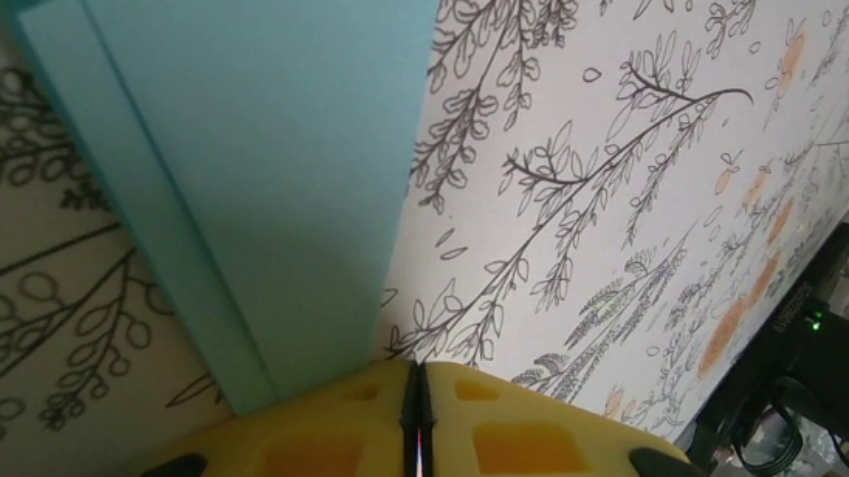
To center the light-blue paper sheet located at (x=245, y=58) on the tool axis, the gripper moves 0.02 meters left and 0.06 meters up.
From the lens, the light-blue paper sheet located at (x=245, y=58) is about 0.05 meters away.
